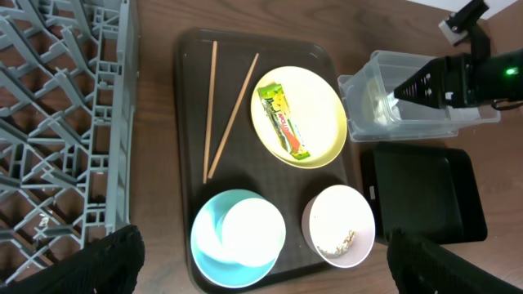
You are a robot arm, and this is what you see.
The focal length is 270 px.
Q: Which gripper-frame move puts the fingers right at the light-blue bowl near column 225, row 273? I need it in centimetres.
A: left: 4.9 cm, then down: 22.8 cm, then forward: 16.7 cm
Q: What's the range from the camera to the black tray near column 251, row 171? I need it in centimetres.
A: roughly 41.9 cm
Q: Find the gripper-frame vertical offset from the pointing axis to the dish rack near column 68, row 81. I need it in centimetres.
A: up: 1.1 cm
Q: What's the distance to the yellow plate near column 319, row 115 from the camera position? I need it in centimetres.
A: roughly 49.3 cm
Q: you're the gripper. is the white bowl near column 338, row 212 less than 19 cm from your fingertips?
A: no
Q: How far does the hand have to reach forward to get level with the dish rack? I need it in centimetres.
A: roughly 21.7 cm
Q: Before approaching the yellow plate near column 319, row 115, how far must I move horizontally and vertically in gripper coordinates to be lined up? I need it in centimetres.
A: right: 10.3 cm, then down: 9.2 cm
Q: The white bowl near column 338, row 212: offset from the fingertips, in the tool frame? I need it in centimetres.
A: right: 12.4 cm, then down: 21.8 cm, then forward: 27.6 cm
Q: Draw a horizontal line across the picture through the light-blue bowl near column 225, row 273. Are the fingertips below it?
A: no
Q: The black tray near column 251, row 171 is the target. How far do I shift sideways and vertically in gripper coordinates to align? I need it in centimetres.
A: left: 1.9 cm, then down: 14.6 cm
